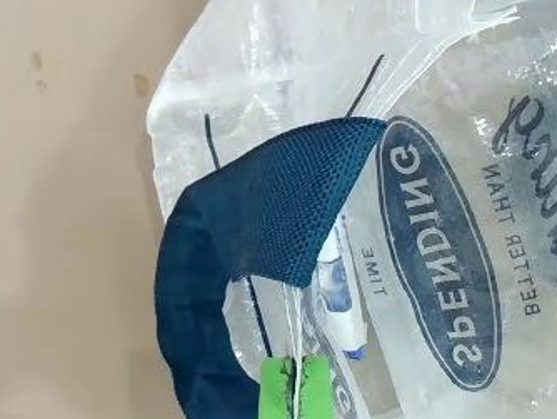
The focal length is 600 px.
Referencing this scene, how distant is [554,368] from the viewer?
0.226 metres

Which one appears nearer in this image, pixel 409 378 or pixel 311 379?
pixel 311 379

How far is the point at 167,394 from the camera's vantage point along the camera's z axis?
0.324 meters

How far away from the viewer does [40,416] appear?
29.3 centimetres

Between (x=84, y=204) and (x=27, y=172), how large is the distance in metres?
0.035

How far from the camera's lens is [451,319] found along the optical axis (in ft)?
0.790

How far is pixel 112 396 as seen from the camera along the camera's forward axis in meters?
0.311

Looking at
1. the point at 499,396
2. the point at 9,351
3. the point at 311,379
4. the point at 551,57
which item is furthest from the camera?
the point at 9,351

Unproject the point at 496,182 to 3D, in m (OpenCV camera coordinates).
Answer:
(0.083, -0.011, 0.221)

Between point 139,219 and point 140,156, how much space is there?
0.035 meters

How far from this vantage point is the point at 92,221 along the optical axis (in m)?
0.314

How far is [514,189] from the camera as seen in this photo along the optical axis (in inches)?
8.64

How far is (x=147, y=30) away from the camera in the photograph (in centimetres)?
33.3

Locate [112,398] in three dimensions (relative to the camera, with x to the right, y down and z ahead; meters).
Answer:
(-0.093, 0.101, 0.311)

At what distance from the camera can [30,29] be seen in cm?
30.5

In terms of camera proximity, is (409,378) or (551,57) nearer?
(551,57)

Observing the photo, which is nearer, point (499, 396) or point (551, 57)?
point (551, 57)

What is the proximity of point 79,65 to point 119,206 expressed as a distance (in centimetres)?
8.1

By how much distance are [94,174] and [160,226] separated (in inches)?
1.85

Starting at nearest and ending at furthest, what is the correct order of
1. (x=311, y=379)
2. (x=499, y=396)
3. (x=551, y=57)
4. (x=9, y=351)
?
1. (x=311, y=379)
2. (x=551, y=57)
3. (x=499, y=396)
4. (x=9, y=351)

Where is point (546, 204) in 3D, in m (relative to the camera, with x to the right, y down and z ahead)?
(0.102, -0.003, 0.215)

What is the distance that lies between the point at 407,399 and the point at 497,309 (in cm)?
5.9

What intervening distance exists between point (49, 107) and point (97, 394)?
15.6 cm
